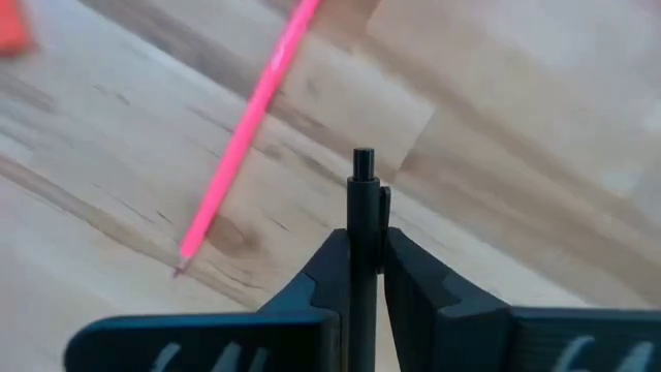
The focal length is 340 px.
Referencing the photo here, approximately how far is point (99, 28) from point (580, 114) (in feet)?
0.782

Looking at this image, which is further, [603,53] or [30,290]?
[30,290]

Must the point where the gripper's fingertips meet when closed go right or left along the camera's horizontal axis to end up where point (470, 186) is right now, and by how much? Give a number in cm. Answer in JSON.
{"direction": "right", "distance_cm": 5.6}

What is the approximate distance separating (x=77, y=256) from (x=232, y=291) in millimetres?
85

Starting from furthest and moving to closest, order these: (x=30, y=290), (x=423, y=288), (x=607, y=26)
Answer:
(x=30, y=290) > (x=607, y=26) > (x=423, y=288)

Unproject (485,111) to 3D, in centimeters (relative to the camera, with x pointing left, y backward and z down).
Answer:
(-7.2, -16.2, -3.7)

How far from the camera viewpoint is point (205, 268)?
17.6 cm

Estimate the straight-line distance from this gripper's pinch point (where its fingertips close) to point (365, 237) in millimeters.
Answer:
11

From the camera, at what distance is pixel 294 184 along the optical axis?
0.556ft

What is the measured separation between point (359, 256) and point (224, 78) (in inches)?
4.58

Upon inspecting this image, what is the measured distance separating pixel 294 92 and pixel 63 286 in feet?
0.535

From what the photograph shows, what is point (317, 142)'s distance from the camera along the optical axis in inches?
6.55

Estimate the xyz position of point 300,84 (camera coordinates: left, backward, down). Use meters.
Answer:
(0.018, -0.163, -0.050)

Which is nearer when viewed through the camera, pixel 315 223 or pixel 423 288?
pixel 423 288

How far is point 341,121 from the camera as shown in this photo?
0.541 ft

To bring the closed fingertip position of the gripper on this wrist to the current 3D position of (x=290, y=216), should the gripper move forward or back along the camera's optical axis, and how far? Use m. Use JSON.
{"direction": "forward", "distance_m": 0.062}

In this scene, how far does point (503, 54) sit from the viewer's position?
15.9 centimetres

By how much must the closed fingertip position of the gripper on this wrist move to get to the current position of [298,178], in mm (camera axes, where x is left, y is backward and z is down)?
(30, -60, -23)

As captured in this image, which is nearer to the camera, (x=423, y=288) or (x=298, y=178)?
(x=423, y=288)

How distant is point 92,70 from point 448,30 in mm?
176

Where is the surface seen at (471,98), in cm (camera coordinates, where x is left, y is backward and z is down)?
(-6.5, -16.2, -4.3)

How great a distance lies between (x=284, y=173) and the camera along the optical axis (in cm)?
16.9

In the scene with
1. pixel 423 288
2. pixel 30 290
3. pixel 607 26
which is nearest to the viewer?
pixel 423 288

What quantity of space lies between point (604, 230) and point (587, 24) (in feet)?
0.330

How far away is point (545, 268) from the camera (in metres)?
0.171

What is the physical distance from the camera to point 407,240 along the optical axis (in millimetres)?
97

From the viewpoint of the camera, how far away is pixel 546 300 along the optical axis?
173mm
